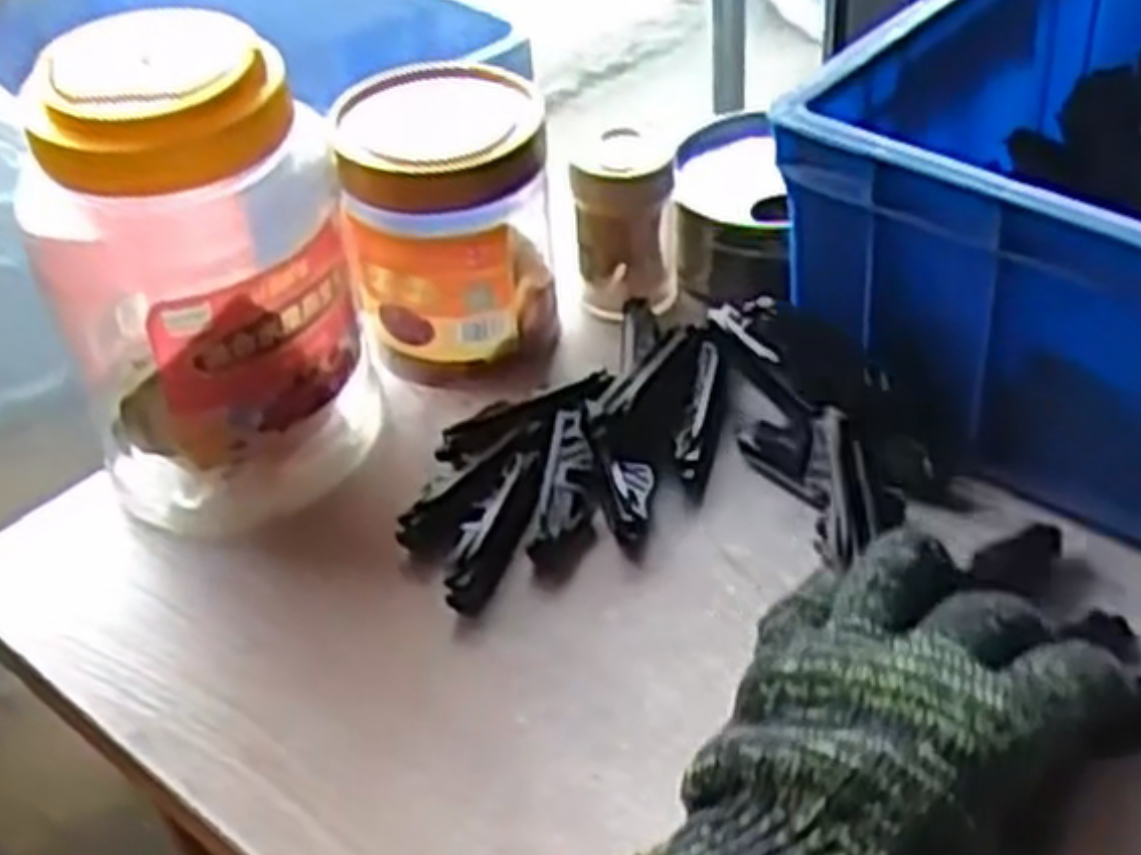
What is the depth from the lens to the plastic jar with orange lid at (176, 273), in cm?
52.6
